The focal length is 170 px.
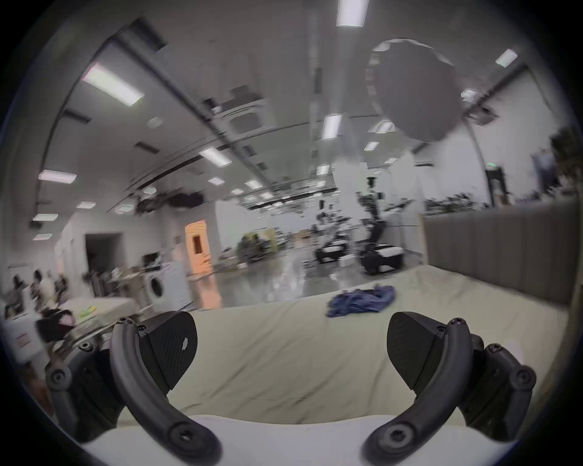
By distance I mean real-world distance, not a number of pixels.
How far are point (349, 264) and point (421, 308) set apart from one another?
9.660 feet

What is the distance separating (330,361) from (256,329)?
0.505 metres

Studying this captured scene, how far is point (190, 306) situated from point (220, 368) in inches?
106.80

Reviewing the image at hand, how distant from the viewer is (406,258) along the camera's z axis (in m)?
2.380

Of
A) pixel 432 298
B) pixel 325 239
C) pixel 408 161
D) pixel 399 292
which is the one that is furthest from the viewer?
pixel 325 239

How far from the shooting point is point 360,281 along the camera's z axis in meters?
2.245

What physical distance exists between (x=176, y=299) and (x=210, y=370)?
248.0cm

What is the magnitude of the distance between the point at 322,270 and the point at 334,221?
1282 mm

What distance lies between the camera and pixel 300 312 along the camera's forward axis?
90.9cm

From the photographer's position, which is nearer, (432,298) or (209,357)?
(432,298)

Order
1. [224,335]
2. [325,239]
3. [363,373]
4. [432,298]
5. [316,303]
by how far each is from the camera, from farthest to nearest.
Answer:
1. [325,239]
2. [316,303]
3. [224,335]
4. [432,298]
5. [363,373]

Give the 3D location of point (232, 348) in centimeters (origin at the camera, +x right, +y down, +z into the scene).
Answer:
(-27.1, 53.1, 65.6)

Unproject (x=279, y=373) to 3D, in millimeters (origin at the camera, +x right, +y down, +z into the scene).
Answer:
(-39, 453, 440)

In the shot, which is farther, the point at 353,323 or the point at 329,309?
the point at 329,309

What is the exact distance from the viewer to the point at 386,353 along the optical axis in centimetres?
37.8

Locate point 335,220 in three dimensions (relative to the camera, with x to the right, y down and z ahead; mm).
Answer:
(1058, -306, 4105)

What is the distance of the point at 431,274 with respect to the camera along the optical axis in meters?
0.709

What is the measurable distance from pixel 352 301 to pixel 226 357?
634 millimetres

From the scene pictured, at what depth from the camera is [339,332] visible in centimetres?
59.6

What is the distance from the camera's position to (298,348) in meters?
0.565

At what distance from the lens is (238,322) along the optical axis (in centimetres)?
96.4

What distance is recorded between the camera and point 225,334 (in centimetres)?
81.5

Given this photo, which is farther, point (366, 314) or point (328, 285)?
point (328, 285)
